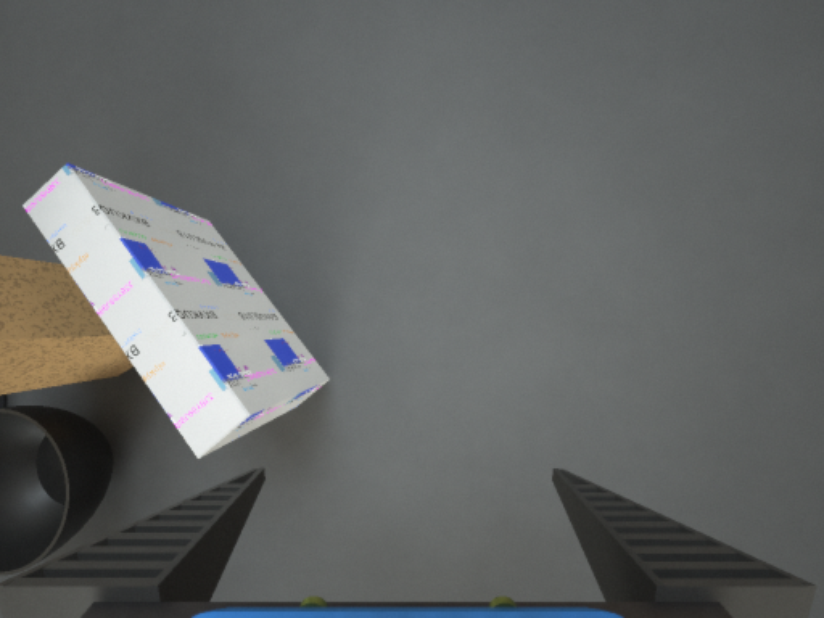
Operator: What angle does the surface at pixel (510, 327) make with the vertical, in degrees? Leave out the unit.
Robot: 90
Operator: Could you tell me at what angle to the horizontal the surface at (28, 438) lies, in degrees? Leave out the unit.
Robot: 52
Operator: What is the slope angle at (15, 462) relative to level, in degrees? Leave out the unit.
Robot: 55
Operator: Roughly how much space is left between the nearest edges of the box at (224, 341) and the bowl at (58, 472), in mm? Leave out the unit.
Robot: 109
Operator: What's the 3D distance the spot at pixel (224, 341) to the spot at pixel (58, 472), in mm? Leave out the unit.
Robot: 218
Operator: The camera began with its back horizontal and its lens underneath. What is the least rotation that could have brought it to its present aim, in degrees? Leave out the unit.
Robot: 7
